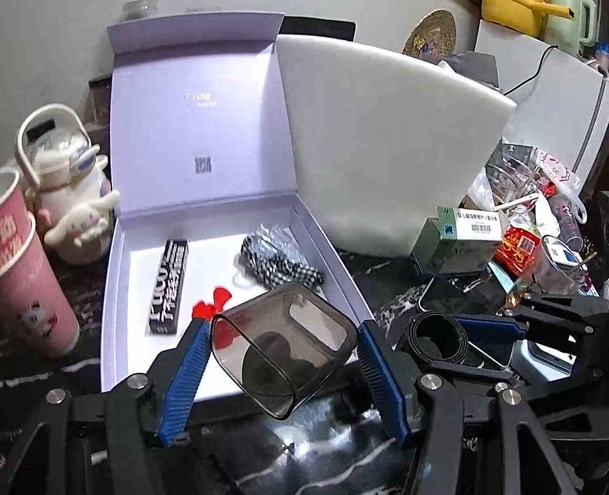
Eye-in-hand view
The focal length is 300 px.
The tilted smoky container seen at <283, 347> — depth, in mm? 99
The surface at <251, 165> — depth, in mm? 340
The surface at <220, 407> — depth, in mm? 191
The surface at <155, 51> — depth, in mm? 285
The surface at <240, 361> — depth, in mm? 113
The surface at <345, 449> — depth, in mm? 204
